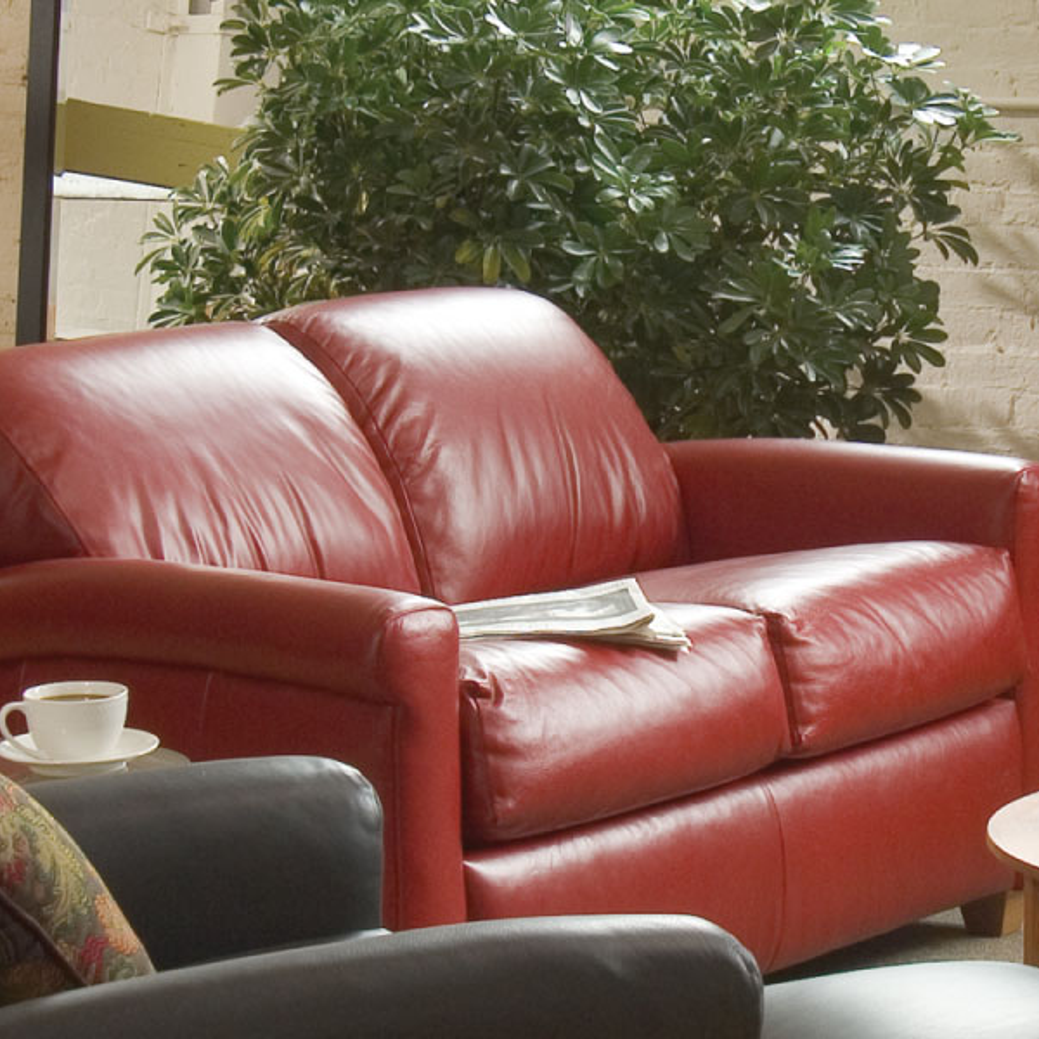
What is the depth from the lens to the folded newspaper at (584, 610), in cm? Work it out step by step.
Edges: (454, 619), (689, 635)
Physical size across the view ≈ 24.4 cm
Apparent size = √((689 − 454)² + (635 − 619)²) = 236 px
Focal length ≈ 3610 px
Depth = focal length × physical size / apparent size = 3610 × 24.4 / 236 = 373.2 cm
